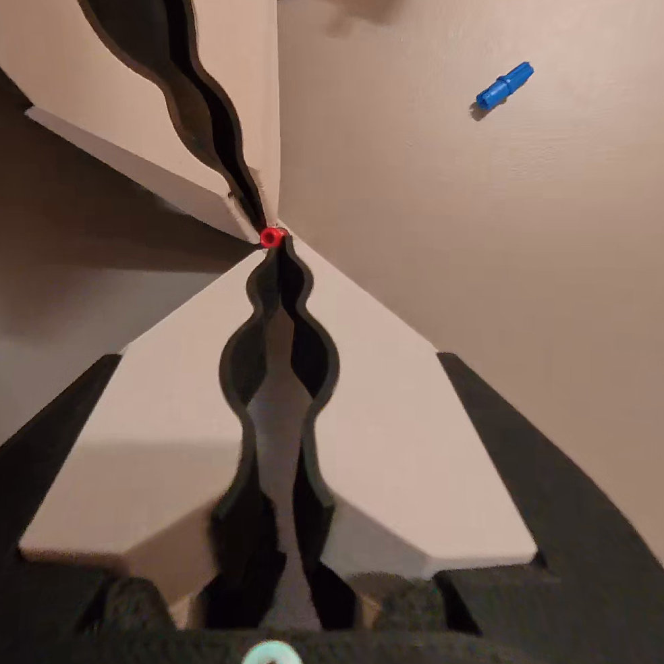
**From the surface at 57,469, how far is the surface at 213,111? Answer in a sentence.**
The surface at 57,469 and the surface at 213,111 sit about 0.090 meters from each other.

**How do the surface at 7,97 and the surface at 521,194 compare, which is closer to the camera? Answer in a sentence.**
Of the surface at 7,97 and the surface at 521,194, the camera is closer to the surface at 7,97.

**If I'm looking through this camera, how far away is the surface at 520,275? Answer in a sentence.**
The depth of the surface at 520,275 is 0.158 meters.

